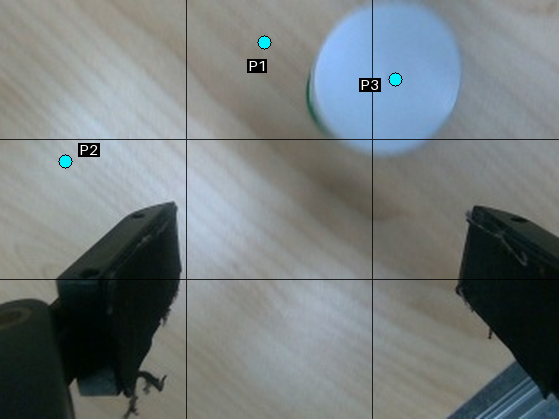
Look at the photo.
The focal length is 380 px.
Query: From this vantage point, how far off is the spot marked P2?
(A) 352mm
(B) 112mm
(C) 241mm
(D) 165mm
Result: (D)
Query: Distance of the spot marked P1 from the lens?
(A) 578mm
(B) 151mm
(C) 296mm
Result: (B)
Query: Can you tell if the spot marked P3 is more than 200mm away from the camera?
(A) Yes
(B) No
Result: (B)
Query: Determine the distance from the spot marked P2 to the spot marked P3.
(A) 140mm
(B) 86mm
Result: (A)
